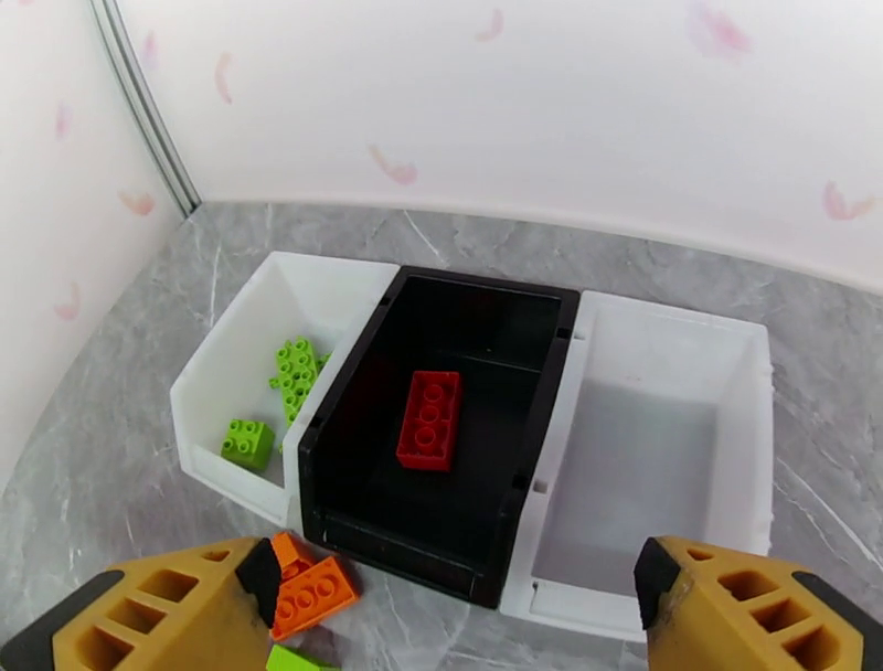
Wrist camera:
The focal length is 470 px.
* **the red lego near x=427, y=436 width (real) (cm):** 3.4
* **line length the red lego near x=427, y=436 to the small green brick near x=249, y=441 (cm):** 13.2
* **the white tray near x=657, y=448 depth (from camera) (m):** 0.275
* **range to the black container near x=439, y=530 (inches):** 10.5
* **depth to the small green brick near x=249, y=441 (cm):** 30.5
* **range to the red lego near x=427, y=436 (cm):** 28.7
